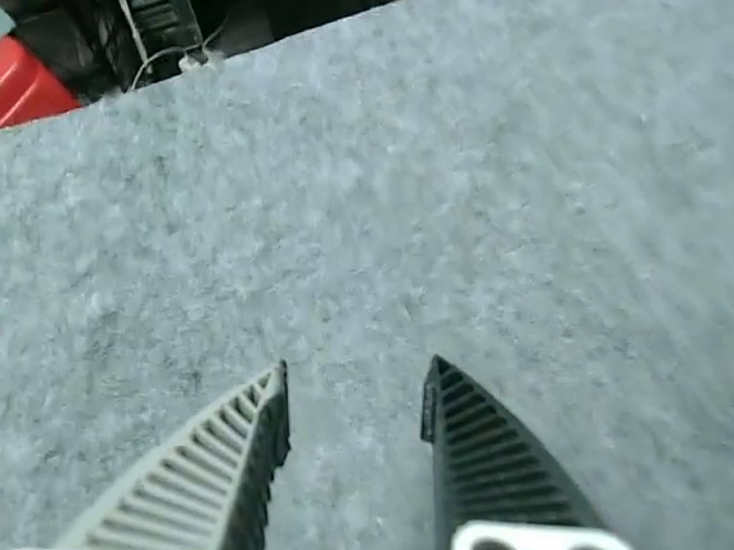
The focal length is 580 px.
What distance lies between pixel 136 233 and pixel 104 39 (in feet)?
3.175

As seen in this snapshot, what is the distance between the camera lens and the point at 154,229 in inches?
9.20

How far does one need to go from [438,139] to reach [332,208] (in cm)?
5.6

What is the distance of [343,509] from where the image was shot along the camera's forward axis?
0.180 meters

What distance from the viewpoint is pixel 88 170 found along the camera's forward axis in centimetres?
25.0

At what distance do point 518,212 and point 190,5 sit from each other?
1041mm

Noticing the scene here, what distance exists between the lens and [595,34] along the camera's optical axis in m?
0.273

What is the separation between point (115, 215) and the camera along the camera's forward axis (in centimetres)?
23.8

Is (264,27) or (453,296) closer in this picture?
(453,296)

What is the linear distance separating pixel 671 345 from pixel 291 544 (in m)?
0.140

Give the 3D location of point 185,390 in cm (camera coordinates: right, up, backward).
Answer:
(-6.3, -4.0, -20.0)

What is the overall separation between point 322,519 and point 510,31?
22.9 centimetres

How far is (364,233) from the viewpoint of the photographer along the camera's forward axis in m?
0.227

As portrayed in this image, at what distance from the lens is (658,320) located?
0.669 feet

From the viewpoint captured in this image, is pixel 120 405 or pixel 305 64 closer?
pixel 120 405

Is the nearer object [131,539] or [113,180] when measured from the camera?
[131,539]

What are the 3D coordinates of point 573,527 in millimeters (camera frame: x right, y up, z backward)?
(30, -36, -84)

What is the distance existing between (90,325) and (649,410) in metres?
0.197

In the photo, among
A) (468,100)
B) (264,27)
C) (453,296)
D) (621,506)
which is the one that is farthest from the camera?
(264,27)

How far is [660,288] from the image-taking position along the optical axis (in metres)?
0.210

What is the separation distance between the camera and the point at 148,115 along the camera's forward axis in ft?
0.866

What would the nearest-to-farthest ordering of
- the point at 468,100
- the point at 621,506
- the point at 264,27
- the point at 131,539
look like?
1. the point at 131,539
2. the point at 621,506
3. the point at 468,100
4. the point at 264,27

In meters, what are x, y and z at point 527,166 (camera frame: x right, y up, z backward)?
(0.065, 0.044, -0.239)
